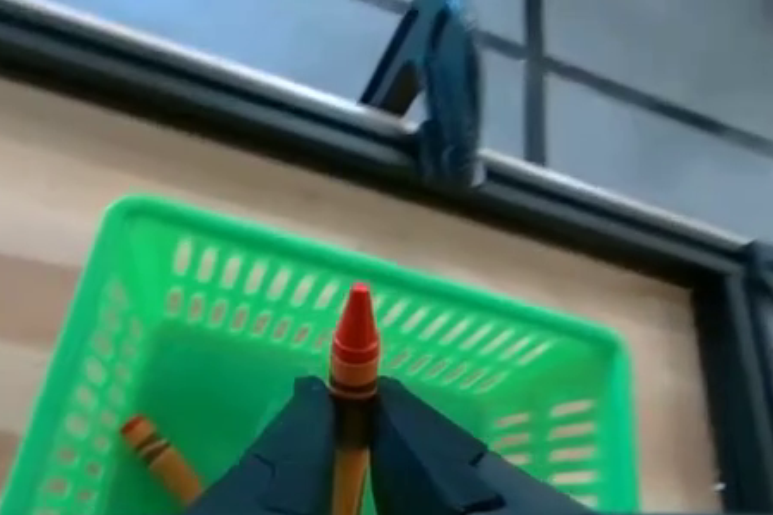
(1) how much to nudge the hand left or right for the small green plastic square bin at (262, 360)
Solution: 2.5 centimeters left
(2) How far in front of the end effector tip, along its axis, is the small green plastic square bin at (262, 360)?
Solution: about 7.6 centimeters
